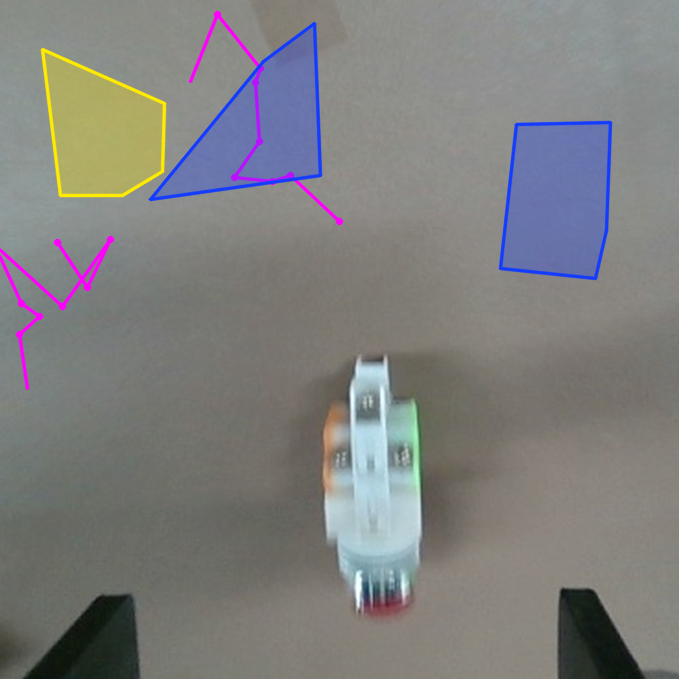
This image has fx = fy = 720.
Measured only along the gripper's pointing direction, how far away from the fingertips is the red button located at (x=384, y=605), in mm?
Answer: 68mm
